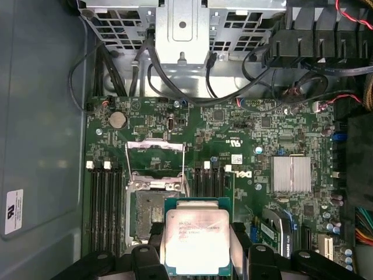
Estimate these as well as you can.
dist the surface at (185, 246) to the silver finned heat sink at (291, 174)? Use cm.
17.3
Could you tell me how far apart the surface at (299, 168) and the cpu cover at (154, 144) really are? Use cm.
17.2
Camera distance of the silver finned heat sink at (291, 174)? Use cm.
26.9
